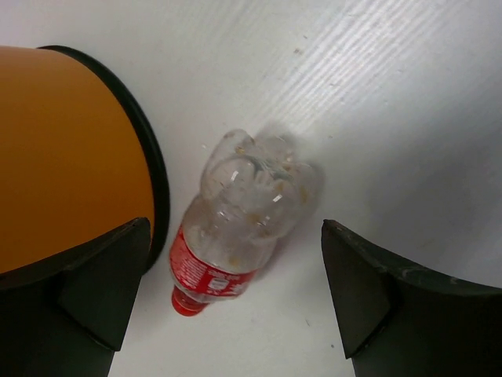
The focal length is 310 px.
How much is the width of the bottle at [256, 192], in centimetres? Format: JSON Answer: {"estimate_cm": 5.7}
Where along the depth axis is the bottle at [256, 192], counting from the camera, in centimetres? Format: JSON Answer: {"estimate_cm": 15.7}
